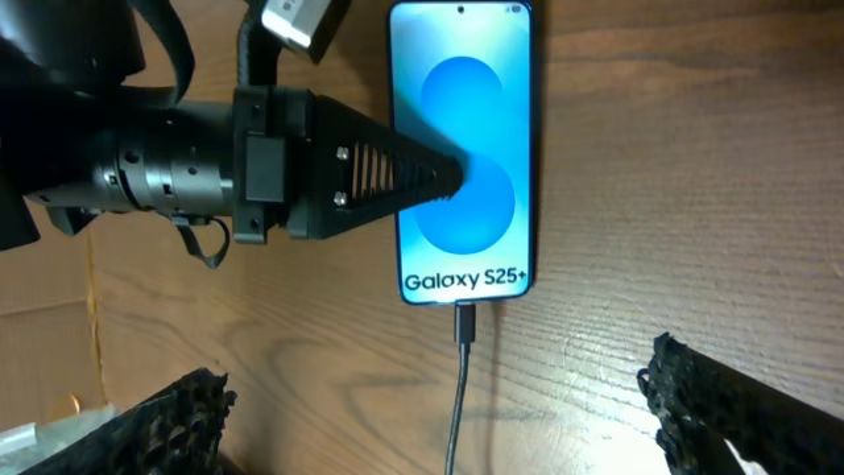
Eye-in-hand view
### Does the hand have to go higher or lower in its camera image to point at the phone seen at (462, 44)?
up

### Right or left: which way to slide the gripper toward the phone seen at (462, 44)?
right

